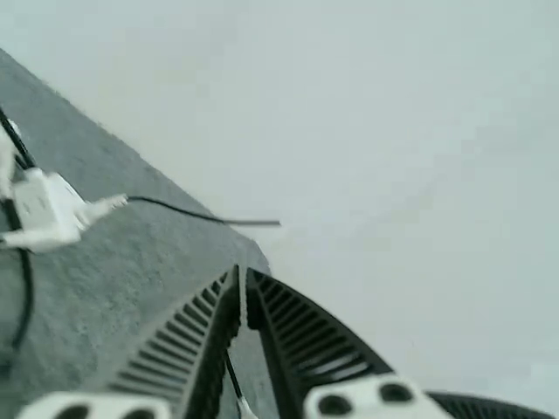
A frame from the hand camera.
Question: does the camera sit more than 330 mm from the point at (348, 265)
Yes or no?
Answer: Yes.

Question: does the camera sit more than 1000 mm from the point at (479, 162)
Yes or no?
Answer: No.

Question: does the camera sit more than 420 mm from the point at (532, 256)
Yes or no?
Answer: Yes.

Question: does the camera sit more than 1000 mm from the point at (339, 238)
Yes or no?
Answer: No.

